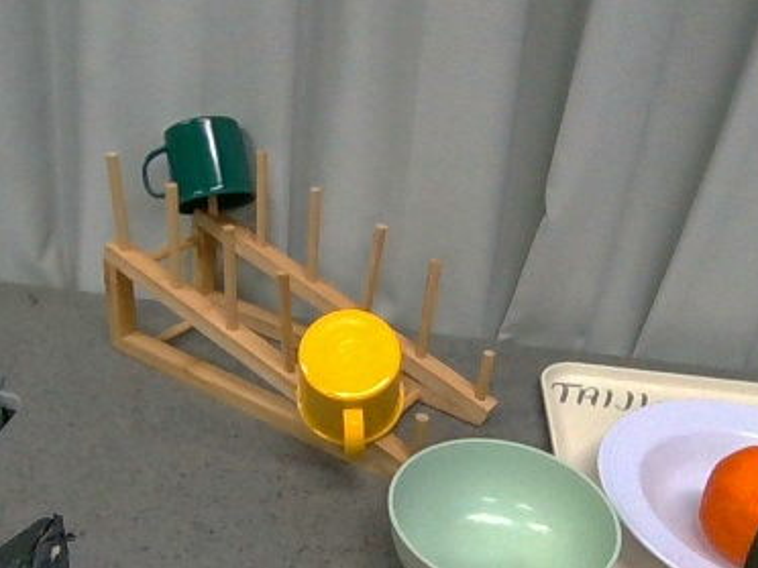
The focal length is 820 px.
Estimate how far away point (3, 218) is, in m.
0.784
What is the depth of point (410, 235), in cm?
71.9
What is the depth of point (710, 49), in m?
0.631
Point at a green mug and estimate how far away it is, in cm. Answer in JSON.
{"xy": [204, 149], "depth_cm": 69.2}
